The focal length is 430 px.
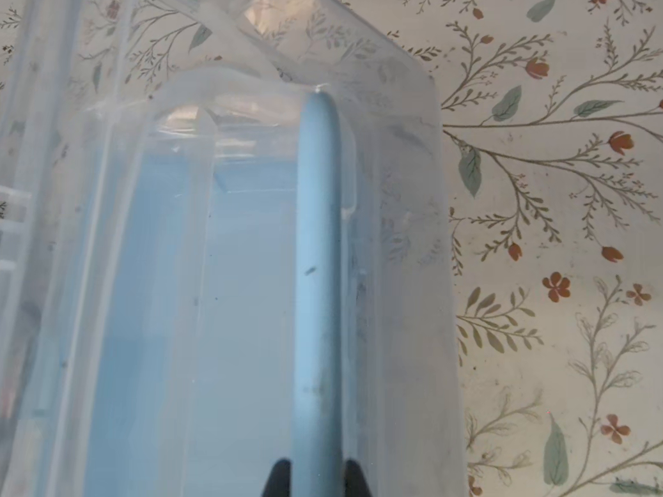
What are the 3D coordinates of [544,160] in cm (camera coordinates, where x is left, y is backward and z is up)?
(-14.4, -29.6, 5.7)

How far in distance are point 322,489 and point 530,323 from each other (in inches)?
9.39

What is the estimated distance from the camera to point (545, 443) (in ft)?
0.826

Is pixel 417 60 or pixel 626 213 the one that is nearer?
pixel 626 213

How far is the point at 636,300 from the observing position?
0.266 metres

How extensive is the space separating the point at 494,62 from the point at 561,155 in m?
0.082

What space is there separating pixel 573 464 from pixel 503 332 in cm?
7.5

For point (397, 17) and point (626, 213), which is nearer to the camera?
point (626, 213)

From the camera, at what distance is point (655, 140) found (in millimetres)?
291

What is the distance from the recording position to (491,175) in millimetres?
297

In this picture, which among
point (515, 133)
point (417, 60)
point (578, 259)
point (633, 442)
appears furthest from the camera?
point (417, 60)

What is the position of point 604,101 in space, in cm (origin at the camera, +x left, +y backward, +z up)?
(-18.8, -30.2, 9.6)

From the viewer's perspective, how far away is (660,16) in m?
0.314

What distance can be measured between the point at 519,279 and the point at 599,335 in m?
0.053

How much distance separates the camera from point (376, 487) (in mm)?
246

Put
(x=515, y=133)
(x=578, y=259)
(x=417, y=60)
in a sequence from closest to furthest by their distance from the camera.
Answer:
(x=578, y=259)
(x=515, y=133)
(x=417, y=60)

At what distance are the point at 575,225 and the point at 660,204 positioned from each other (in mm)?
53

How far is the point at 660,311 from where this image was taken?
26.3 centimetres

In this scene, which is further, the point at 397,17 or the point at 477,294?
the point at 397,17

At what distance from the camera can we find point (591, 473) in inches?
9.65

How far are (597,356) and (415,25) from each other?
9.98 inches

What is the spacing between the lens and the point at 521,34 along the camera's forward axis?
1.061 ft

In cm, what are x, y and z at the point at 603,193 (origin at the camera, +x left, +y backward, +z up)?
(-17.7, -28.5, 3.4)
